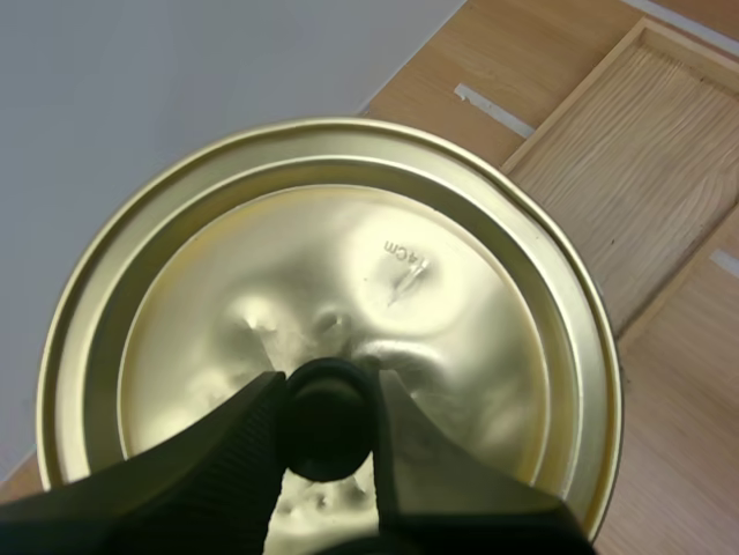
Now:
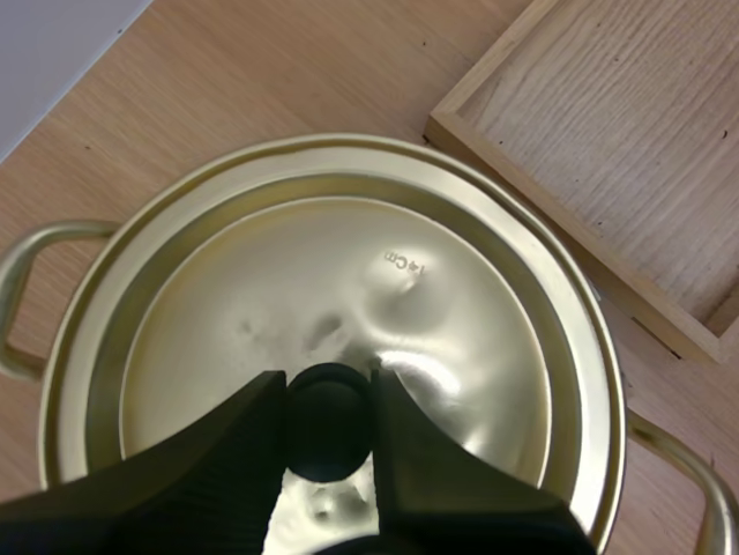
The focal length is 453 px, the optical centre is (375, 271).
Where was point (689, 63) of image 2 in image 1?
[590, 202]
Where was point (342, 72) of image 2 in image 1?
hidden
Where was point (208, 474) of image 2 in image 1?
on the gripper
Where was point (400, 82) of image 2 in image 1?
hidden
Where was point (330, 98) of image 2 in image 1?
hidden
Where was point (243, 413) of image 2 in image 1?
on the gripper
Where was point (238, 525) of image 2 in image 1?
on the gripper
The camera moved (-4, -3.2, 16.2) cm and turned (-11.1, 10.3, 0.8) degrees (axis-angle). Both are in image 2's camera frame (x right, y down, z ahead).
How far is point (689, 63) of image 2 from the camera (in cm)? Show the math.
Same point in image 1: (590, 202)
Lens distortion: small
Corrected for the turn = (590, 202) rotated by (11.1, -10.3, -0.8) degrees = (503, 114)
Disparity in x = 503 - 689 = -186 px
Pixels from centre = 503 - 375 = 128 px
Depth = (focal length * move right - pixels from centre * move ahead) / disparity = (453 * (-4) - 128 * 16.2) / (-186) = (-1812 - 2073.6) / (-186) = -3885.6 / (-186) = 20.9 cm
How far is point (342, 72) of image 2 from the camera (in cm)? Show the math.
Same point in image 1: hidden, so can't triangulate
Depth ~ 22.0 cm
